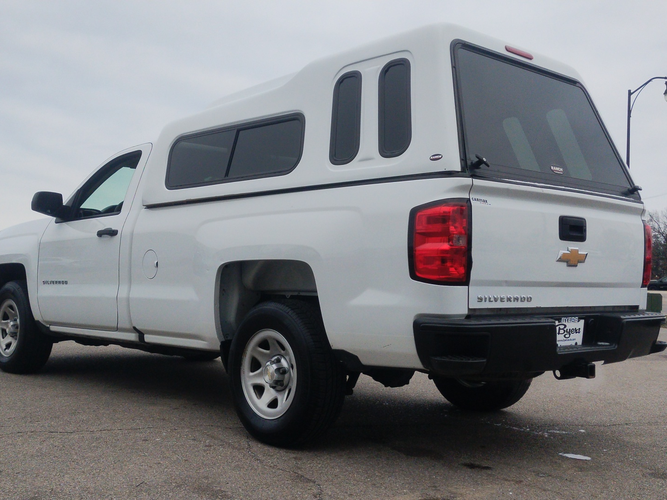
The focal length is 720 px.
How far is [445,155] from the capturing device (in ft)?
12.4

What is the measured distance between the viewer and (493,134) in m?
4.13

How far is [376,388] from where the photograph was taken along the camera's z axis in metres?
6.93

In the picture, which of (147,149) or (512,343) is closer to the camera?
(512,343)

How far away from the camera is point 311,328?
4223 millimetres

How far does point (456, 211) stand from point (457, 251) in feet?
0.67

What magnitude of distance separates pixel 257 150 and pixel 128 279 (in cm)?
158

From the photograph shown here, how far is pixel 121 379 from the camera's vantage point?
6.98 meters

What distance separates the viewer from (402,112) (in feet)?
13.3

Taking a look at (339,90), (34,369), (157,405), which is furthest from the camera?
(34,369)

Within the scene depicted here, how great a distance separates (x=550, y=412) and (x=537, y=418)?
0.33m

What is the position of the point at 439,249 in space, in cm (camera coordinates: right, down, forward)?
(54, 0, 363)

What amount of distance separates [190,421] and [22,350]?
259cm

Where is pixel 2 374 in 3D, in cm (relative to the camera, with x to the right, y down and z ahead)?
(-319, 120, 696)

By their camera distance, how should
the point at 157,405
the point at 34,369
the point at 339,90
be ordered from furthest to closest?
the point at 34,369 > the point at 157,405 > the point at 339,90

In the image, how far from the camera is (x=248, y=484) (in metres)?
3.65

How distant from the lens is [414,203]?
3743 millimetres

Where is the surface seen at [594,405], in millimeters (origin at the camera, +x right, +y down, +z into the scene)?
(2291, 1361, 6311)

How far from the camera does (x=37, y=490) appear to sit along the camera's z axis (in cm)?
346

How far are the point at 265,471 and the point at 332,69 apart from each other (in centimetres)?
243

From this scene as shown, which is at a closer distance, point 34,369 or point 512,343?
point 512,343

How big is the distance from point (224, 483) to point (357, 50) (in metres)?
2.60

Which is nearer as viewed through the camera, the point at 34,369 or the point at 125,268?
the point at 125,268
